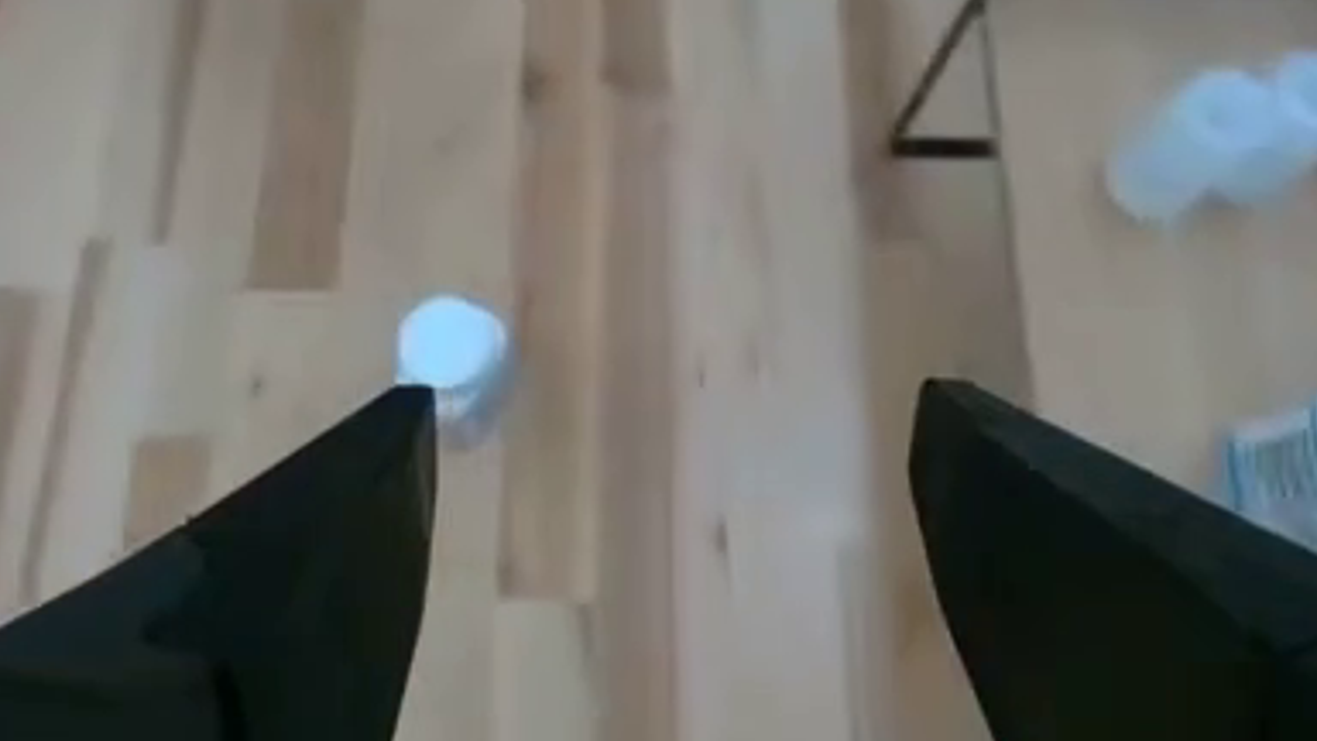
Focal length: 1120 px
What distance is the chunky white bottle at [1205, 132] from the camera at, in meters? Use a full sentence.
Looking through the camera, the chunky white bottle at [1205, 132] is about 0.36 m away.
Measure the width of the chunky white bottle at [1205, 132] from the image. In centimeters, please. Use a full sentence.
The physical width of the chunky white bottle at [1205, 132] comes out to 3 cm.
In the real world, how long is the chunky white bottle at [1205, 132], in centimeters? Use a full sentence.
At full length, the chunky white bottle at [1205, 132] measures close to 6 cm.
